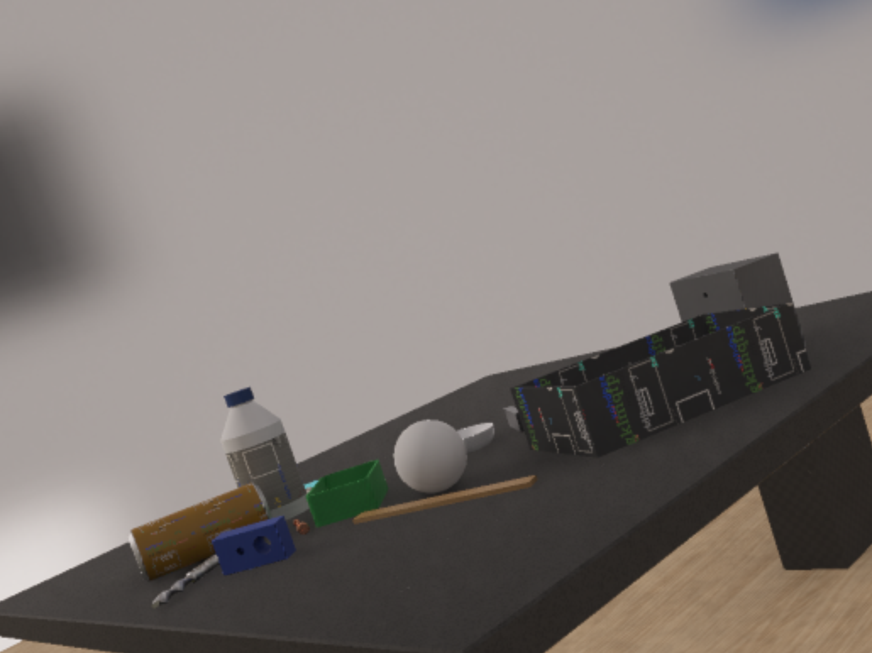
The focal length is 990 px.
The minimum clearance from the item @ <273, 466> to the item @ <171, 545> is 1.2 cm.
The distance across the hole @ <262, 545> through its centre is 1.7 cm.
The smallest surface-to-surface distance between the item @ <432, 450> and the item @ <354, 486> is 3.0 cm.
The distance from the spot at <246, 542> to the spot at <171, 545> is 11.4 cm.
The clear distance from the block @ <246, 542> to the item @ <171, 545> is 6.2 cm.
